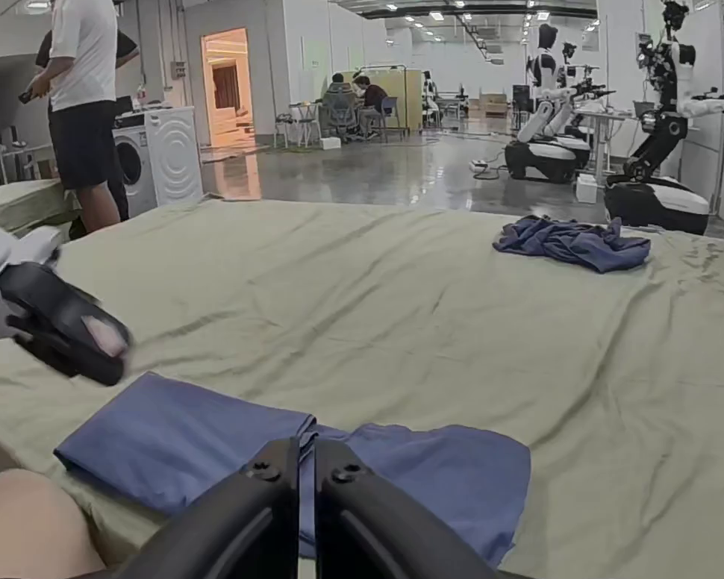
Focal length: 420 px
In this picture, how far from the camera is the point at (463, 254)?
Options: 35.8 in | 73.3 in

35.8 in

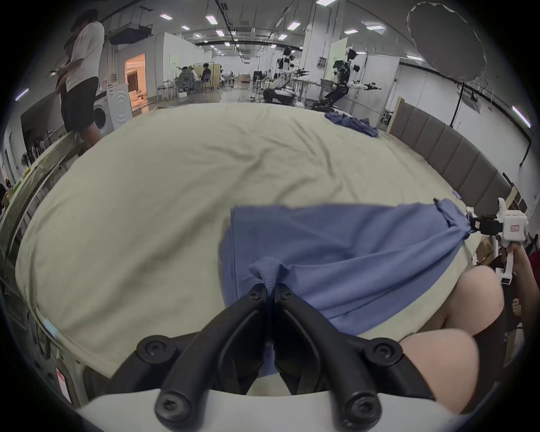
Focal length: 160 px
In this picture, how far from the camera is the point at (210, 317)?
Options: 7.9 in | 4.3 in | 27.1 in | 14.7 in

4.3 in

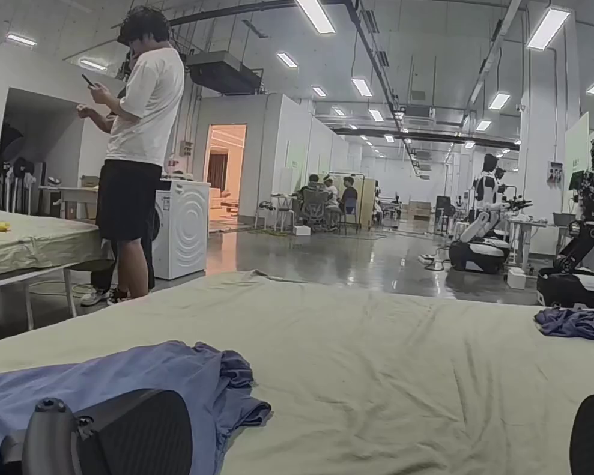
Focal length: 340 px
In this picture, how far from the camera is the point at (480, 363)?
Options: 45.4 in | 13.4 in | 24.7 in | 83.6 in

24.7 in

